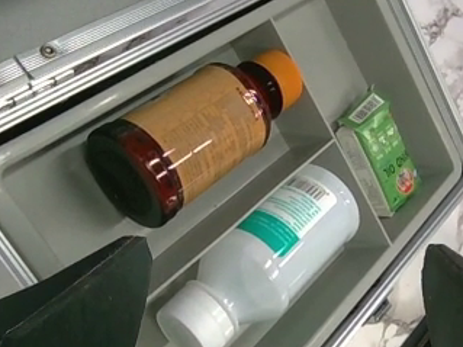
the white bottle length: 4.0 inches.
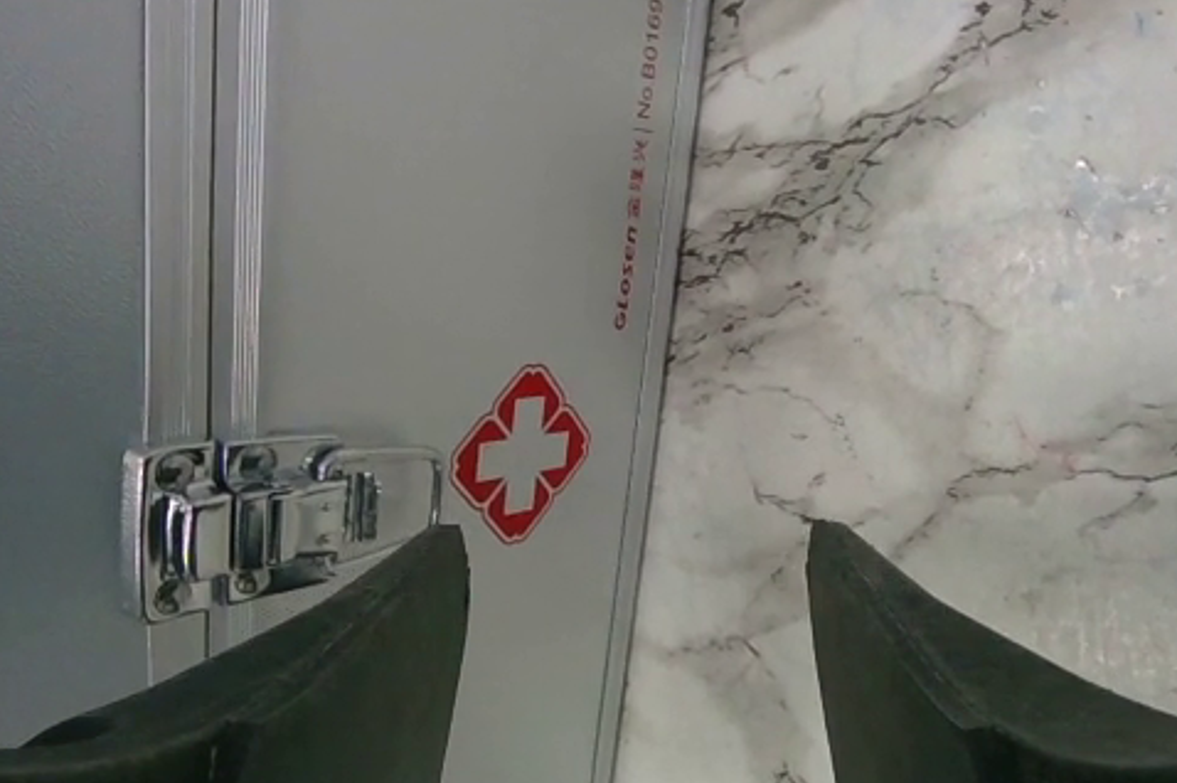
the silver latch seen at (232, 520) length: 2.3 inches.
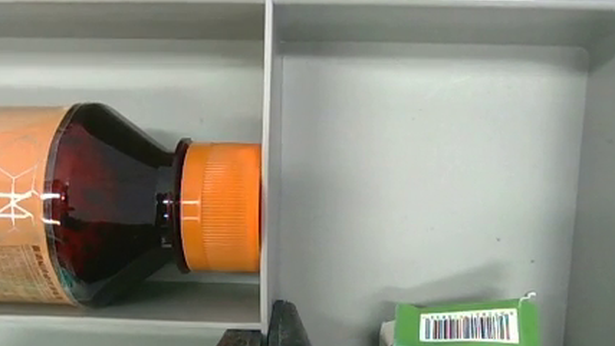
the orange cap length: 1.0 inches.
